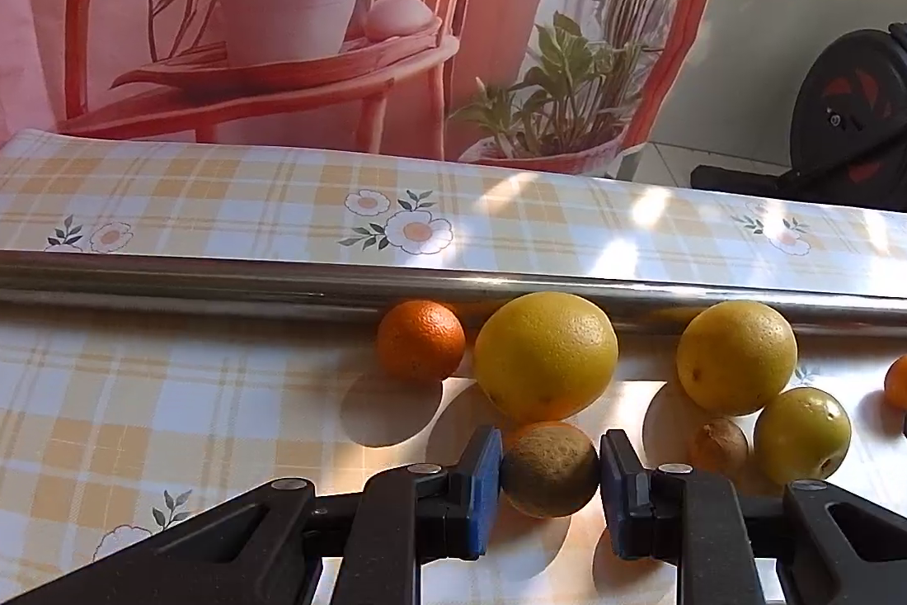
(1) With the origin at the yellow-green fruit near (739, 349) and x increasing to the left in the image, is the tangerine near (418, 337)'s x coordinate negative or positive?
Solution: positive
(2) The arm sets a ruler down so it separates the tangerine near (418, 337) from the small brown fruit near (721, 450). Which side of the ruler is the small brown fruit near (721, 450) on in the image, left or right?
Solution: right
